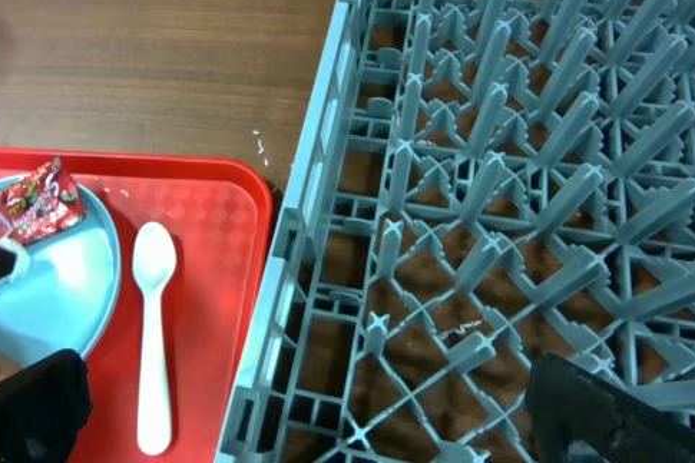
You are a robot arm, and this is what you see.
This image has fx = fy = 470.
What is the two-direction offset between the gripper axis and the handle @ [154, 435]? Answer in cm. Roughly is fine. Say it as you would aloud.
left by ten centimetres / down by nineteen centimetres
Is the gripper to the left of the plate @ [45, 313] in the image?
no
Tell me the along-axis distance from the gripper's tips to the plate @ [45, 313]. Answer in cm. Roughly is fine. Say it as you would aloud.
twenty-one centimetres
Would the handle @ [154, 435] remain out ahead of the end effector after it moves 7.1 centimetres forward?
yes
